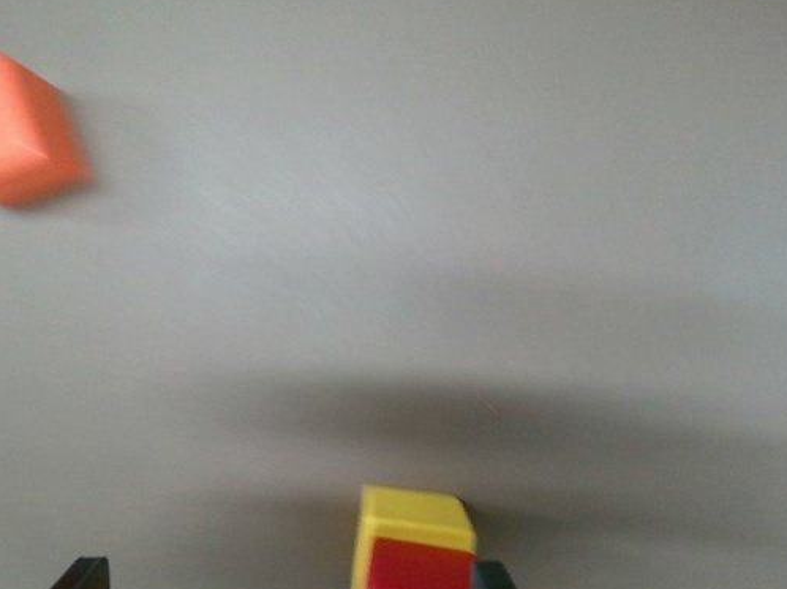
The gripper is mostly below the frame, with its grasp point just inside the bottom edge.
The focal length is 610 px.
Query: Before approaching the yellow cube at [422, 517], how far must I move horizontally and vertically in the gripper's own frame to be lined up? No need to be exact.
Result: right by 5 cm, then down by 3 cm
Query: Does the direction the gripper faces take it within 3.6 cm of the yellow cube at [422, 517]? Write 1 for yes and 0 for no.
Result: 0
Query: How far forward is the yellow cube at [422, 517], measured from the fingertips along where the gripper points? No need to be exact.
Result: 12 cm
